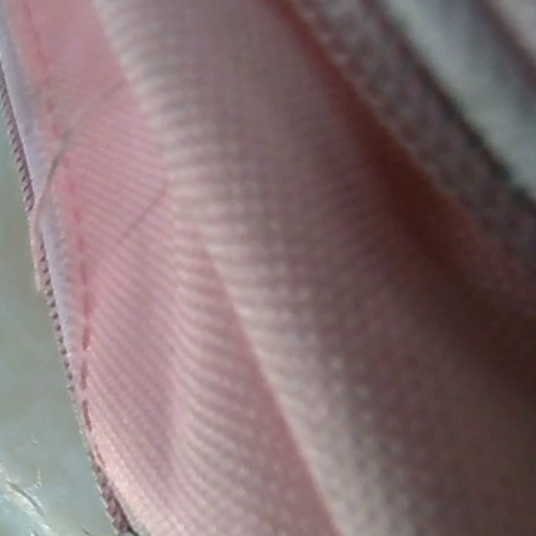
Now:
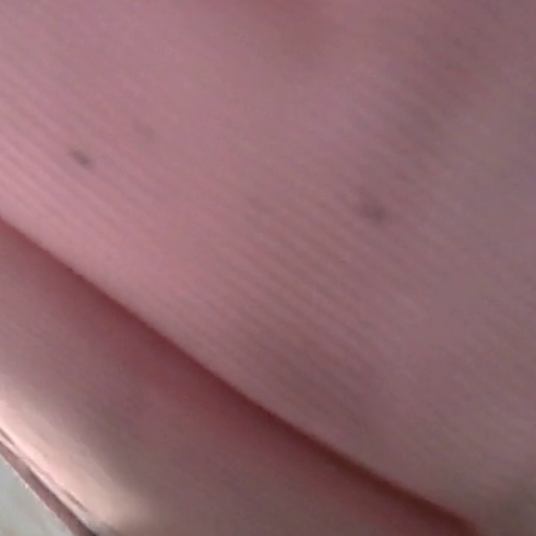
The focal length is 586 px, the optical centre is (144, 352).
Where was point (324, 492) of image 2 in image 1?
[455, 313]
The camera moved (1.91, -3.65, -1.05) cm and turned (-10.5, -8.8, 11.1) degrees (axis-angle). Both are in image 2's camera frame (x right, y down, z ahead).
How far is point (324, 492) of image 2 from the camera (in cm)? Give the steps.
Match in image 1: (455, 313)
Lens distortion: small
With the camera's turn undone = (455, 313) rotated by (10.5, 8.8, -11.1) degrees = (571, 114)
Disparity in y = 114 − 492 = -378 px
Pixels from centre = 114 − 352 = -238 px
Depth = (focal length × move down − pixels from centre × move ahead) / disparity = (586 × (-3.65) − (-238) × (-1.05)) / (-378) = (-2138.9 − 249.9) / (-378) = -2388.8 / (-378) = 6.3 cm
